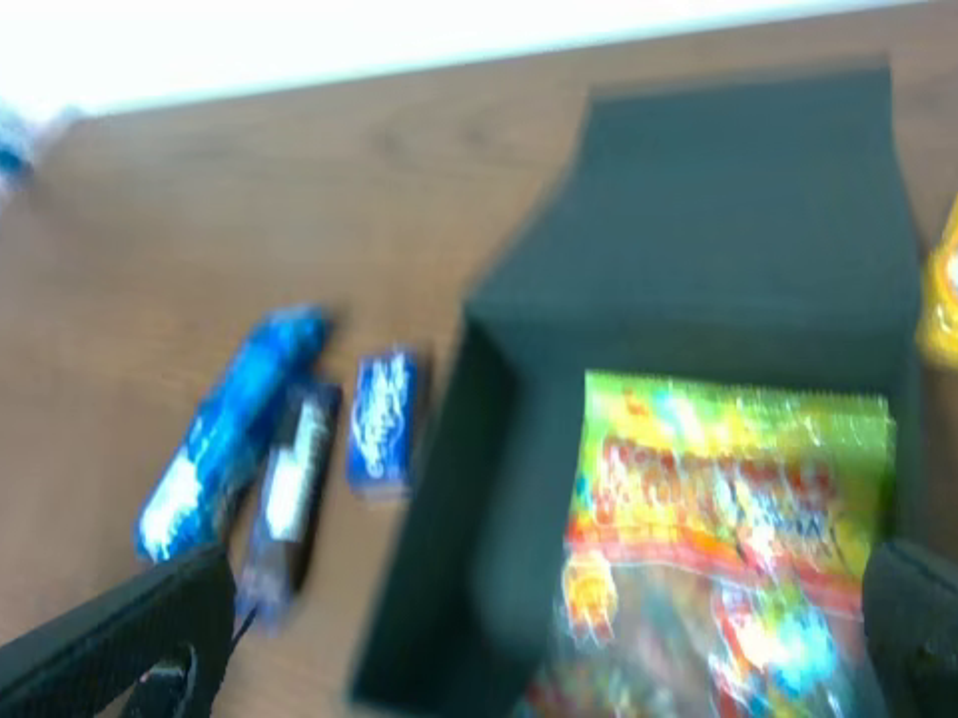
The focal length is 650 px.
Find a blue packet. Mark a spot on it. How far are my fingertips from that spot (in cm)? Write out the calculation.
Where the fingertips would meet: pixel (537, 593), depth ≈ 9.5 cm
Blue packet: pixel (188, 511), depth ≈ 36.7 cm
Forward = object depth - fingertip depth = 36.7 - 9.5 = 27.2 cm
Right of the fingertips ≈ -20.0 cm
Down from the fingertips ≈ 5.4 cm
Straight-line distance = sqrt(forward^2 + right^2 + down^2) = sqrt(27.2^2 + (-20.0)^2 + 5.4^2) = 34.2 cm
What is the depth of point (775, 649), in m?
0.262
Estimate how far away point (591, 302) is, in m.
0.291
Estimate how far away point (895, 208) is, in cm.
31.9
